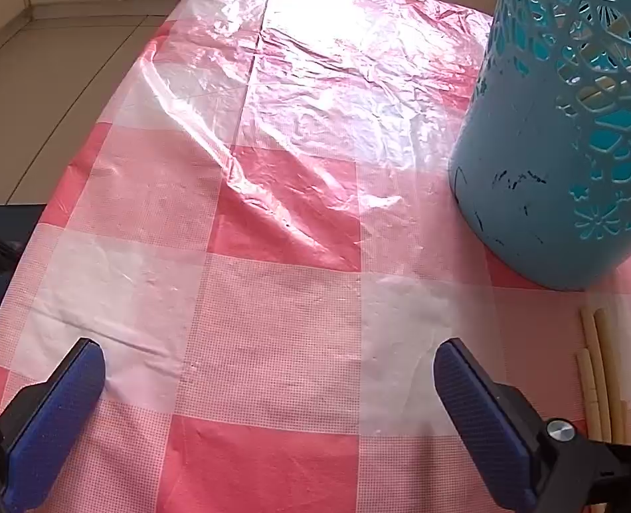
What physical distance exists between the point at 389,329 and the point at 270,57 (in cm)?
16.1

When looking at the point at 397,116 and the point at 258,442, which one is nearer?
the point at 258,442

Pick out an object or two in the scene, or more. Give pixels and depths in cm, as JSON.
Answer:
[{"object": "plastic tablecloth", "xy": [318, 16], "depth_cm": 24.5}]

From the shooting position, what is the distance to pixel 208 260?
0.445 ft

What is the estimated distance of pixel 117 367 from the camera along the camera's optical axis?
0.358ft

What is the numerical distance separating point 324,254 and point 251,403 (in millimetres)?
58

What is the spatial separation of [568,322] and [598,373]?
1.05 inches

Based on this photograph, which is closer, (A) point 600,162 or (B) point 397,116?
(A) point 600,162

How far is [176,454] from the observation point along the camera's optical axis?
10.0 cm

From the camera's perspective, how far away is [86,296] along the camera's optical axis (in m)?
0.12

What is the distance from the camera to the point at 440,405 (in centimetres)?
12.2

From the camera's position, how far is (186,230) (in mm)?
140

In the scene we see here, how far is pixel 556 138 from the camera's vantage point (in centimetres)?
10.9

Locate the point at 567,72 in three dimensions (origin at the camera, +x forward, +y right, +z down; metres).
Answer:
(0.094, 0.076, -0.051)

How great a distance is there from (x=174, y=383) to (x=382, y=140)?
138 mm

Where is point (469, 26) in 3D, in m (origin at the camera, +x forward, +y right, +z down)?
(0.283, 0.134, -0.186)

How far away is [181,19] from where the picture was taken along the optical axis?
0.22 m

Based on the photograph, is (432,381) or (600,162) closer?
(600,162)
